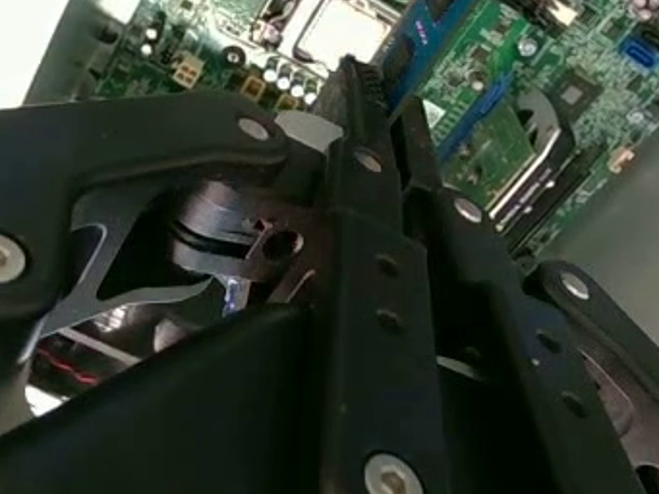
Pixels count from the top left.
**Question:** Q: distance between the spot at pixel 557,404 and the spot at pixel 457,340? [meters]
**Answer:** About 0.022m

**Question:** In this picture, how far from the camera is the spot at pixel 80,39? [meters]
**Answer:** About 0.283m

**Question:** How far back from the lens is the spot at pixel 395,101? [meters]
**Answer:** About 0.156m

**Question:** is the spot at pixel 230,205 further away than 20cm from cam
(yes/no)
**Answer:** No

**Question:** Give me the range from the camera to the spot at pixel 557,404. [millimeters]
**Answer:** About 88mm

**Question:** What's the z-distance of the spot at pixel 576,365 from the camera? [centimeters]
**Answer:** About 9.7cm

